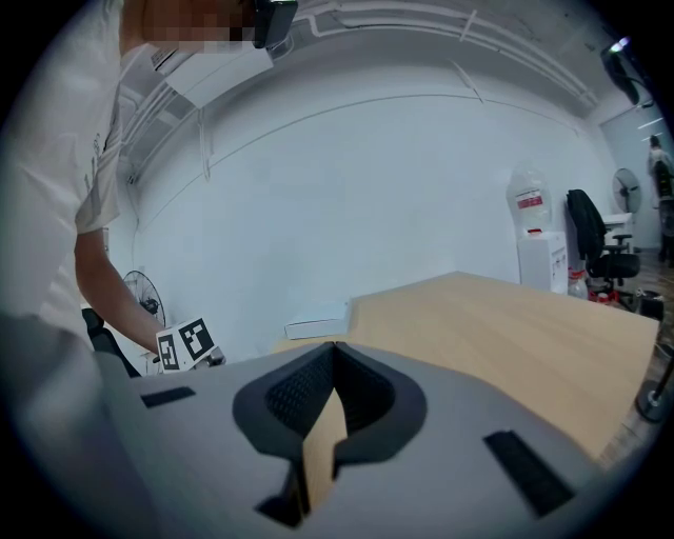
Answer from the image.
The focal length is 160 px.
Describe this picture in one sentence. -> A fisheye view over a gripper's dark jaws shows a light wooden table in a white-walled room, with a person in a white shirt on the left and a water dispenser and black office chair on the right.
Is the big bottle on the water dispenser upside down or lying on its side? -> Upside down
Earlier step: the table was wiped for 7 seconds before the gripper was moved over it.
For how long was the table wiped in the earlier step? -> The table was wiped for 7 seconds.
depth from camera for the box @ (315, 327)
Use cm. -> 55.7
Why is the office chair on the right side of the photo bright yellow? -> The office chair on the right is black, not bright yellow.
